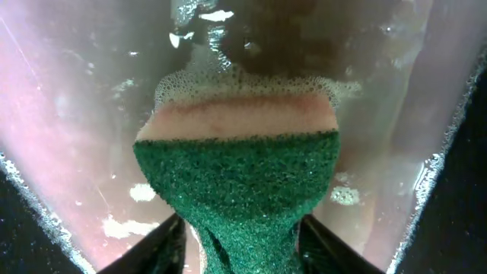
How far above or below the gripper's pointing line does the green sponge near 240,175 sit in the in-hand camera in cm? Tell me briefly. About 3.4 cm up.
